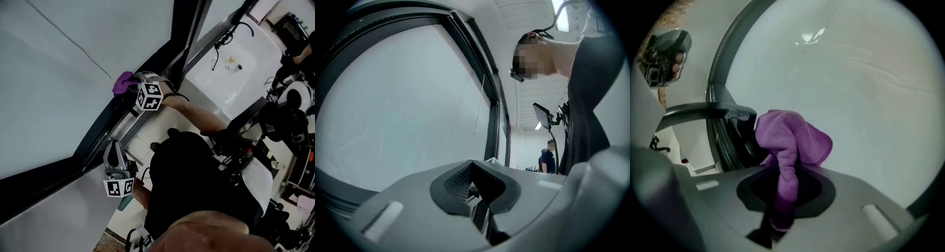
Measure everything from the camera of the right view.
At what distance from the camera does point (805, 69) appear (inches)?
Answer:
Close to 4.1 inches.
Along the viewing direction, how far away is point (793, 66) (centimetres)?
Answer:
The depth is 11.2 centimetres.
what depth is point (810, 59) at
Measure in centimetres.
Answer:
That's 9.5 centimetres.
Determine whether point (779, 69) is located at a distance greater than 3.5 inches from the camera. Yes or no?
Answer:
yes
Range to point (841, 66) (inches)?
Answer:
Looks like 3.0 inches.
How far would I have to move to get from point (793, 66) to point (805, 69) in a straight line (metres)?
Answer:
Straight line: 0.025 metres.
